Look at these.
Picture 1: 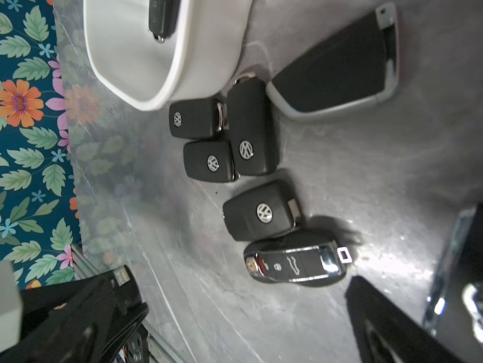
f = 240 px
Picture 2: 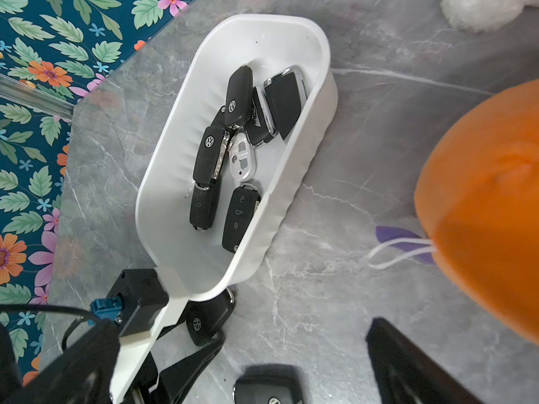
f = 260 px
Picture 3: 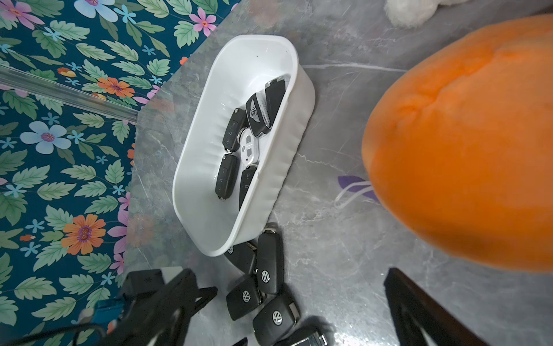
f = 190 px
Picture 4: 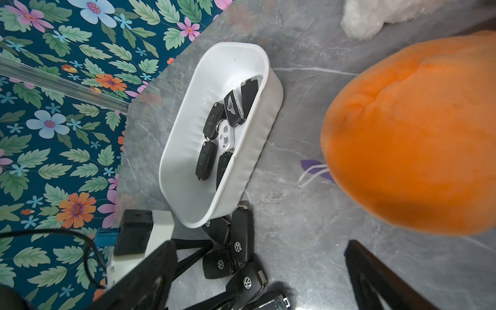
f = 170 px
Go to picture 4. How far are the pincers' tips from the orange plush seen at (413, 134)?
approx. 4.0 inches

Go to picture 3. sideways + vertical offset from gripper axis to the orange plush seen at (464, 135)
right: 2.9 inches, up: 2.5 inches

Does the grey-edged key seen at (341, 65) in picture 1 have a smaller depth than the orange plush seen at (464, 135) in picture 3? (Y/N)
N

